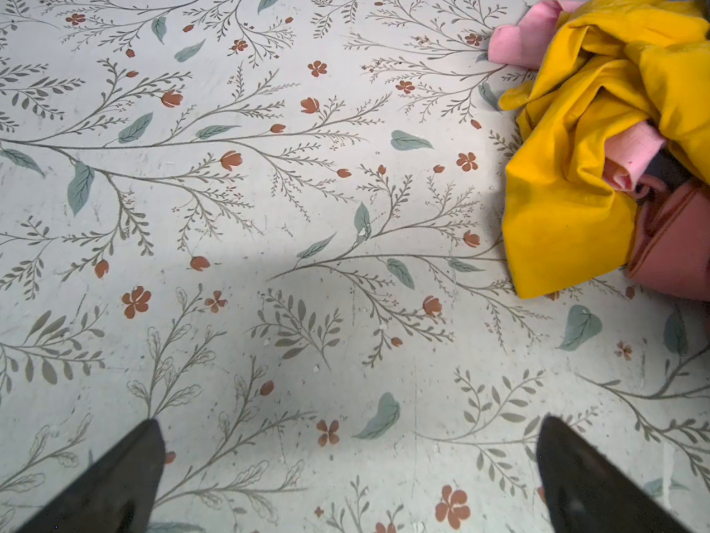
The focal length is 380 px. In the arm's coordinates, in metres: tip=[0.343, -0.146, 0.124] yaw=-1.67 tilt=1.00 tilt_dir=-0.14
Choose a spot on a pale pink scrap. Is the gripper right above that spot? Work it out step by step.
Pale pink scrap: pixel (523, 33)
Going straight down, the gripper lands at: (334, 451)
Gap right in the image ≈ 0.159 m
Gap up in the image ≈ 0.289 m
Image right, in the arm's axes = (cos(yaw), sin(yaw)) = (cos(-1.67), sin(-1.67)) = (-0.099, -0.995)
Image up, in the arm's axes = (-sin(yaw), cos(yaw)) = (0.995, -0.099)
Move = gap right · image right + gap up · image up = 0.159 · (-0.099, -0.995) + 0.289 · (0.995, -0.099) = (0.272, -0.187) m
Goal = tip + move = (0.343, -0.146) + (0.272, -0.187) = (0.615, -0.333) m
Length of the move = √(0.272² + (-0.187)²) = 0.330 m
Lined up (within 0.02 m)? 0.330 ≥ 0.02, so no
